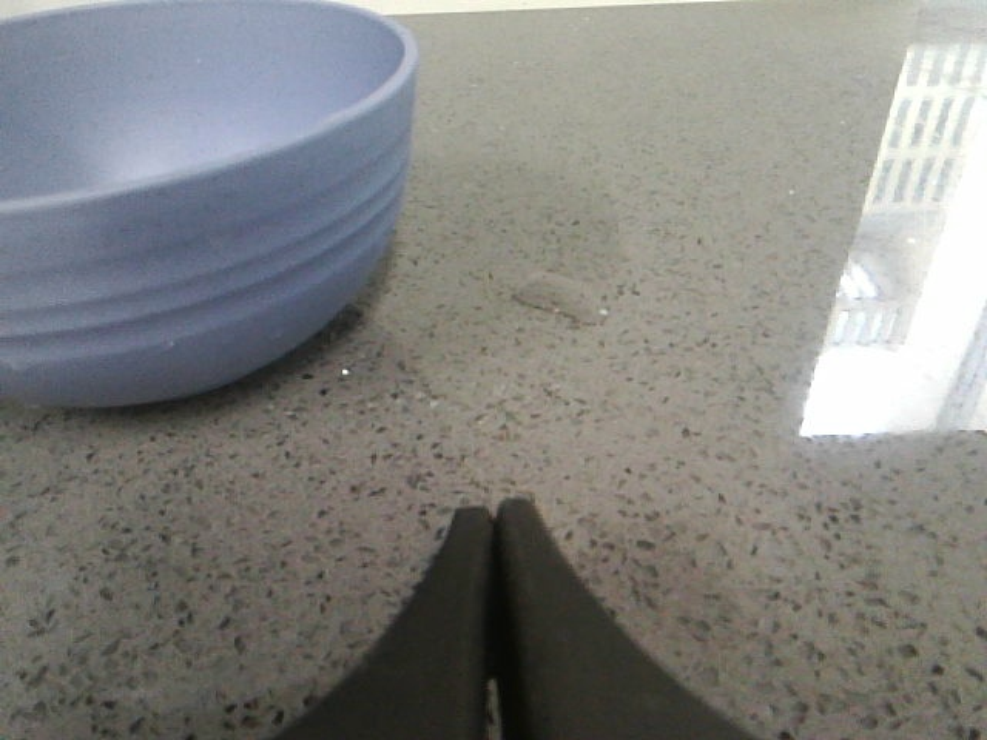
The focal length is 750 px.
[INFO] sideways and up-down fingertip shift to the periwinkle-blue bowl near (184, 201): 5 cm to the left, 5 cm up
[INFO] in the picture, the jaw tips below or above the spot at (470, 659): above
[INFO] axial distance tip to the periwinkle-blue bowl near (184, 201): 3 cm
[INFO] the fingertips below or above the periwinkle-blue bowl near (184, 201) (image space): below
